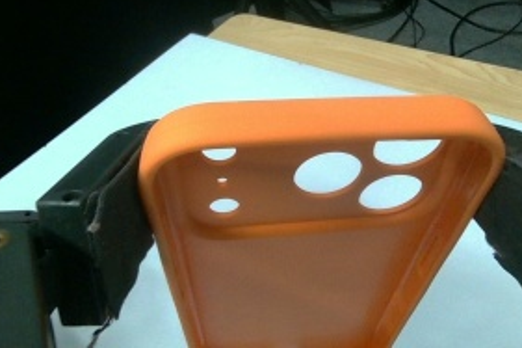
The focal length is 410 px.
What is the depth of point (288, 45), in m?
0.549
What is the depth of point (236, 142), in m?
0.070
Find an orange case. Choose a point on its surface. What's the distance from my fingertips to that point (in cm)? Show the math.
Where the fingertips would meet: at (306, 147), depth ≈ 11.2 cm
Orange case: at (300, 265), depth ≈ 10.4 cm
Forward = object depth − fingertip depth = 10.4 − 11.2 = -0.8 cm
Right of the fingertips ≈ -0.2 cm
Down from the fingertips ≈ 3.0 cm
Total distance = √(forward² + right² + down²) = √((-0.8)² + (-0.2)² + 3.0²) = 3.1 cm
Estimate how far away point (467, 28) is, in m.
1.485
